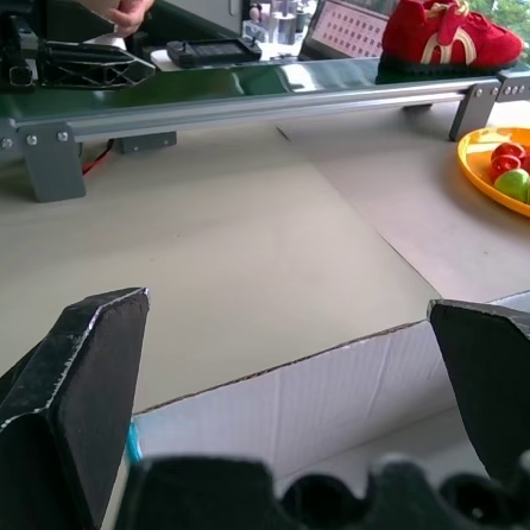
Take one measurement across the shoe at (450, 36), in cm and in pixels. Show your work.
True size ≈ 13.4 cm
Endpoints: (384, 36), (517, 36)
Size in the image = 517 - 384 = 133 px
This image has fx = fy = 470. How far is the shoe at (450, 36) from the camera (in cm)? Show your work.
Distance from the camera = focal length · true size / size in the image = 470 · 13.4 / 133 = 47.4 cm
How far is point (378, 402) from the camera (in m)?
0.200
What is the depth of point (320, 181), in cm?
42.6
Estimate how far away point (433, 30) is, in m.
0.441
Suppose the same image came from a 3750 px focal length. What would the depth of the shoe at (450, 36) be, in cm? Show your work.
Distance from the camera = focal length · true size / size in the image = 3750 · 13.4 / 133 = 377.8 cm
